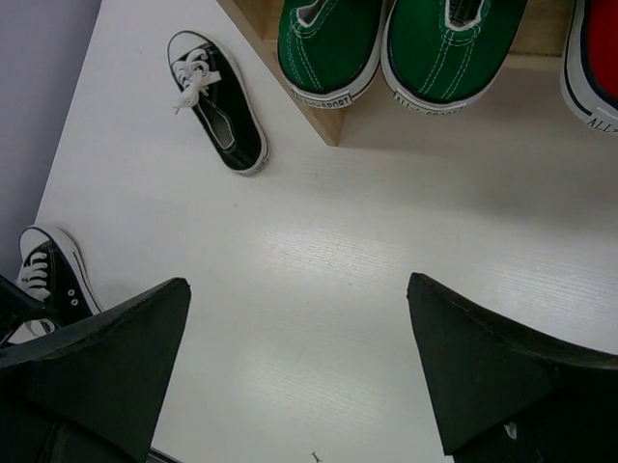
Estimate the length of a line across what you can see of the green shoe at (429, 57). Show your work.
Real span: about 6.2 cm
Edges: (382, 57), (505, 57)
Apparent span = 505 - 382 = 123 px
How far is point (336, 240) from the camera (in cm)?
46.4
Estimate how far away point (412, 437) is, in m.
0.399
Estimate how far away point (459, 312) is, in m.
0.100
